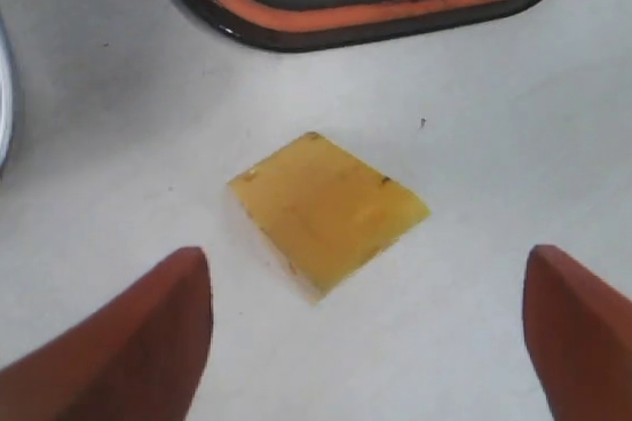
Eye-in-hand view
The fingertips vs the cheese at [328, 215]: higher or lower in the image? lower
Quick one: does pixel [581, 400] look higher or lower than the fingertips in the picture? lower
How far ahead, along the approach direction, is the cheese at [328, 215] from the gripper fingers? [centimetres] 2.4 cm
